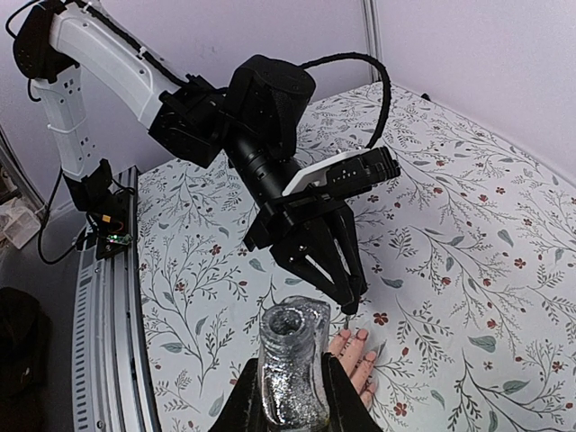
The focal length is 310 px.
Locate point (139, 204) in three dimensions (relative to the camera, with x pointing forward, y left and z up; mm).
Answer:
(581, 307, 20)

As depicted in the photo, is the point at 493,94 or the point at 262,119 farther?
the point at 493,94

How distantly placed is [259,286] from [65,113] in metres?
0.369

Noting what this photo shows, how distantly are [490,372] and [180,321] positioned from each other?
36.9 centimetres

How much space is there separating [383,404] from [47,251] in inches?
28.11

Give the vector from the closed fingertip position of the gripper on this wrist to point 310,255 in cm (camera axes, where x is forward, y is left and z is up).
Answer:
(17.4, -1.8, 1.7)

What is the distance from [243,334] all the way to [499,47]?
647 millimetres

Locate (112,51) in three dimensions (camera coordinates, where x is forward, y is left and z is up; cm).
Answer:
(24.4, 17.9, 16.4)

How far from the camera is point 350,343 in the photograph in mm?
279

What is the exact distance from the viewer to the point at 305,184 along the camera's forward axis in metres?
0.257

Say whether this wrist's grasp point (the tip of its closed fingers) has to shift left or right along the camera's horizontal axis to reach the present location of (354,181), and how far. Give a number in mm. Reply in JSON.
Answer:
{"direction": "right", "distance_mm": 44}

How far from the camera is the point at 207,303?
1.238ft

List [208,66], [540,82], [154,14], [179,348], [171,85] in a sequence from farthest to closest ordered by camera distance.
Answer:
[208,66]
[154,14]
[540,82]
[179,348]
[171,85]

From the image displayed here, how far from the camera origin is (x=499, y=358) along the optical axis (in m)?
0.242

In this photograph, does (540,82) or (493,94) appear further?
(493,94)

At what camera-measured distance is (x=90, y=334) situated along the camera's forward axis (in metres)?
0.367

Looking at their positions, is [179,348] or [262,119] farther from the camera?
[179,348]

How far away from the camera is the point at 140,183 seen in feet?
2.115

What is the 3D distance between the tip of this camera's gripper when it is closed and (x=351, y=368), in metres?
0.197

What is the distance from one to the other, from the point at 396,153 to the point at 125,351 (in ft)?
1.768

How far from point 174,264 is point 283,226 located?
26.1 centimetres

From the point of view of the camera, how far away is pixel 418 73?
676 mm

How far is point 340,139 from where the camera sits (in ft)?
1.946

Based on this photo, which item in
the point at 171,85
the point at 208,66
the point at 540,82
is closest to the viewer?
the point at 171,85

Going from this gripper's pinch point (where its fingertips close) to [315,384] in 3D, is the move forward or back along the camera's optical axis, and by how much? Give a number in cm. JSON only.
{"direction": "back", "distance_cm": 1.9}

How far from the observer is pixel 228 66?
0.672 m

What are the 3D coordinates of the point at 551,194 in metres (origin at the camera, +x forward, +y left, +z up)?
(0.370, -0.425, 0.031)
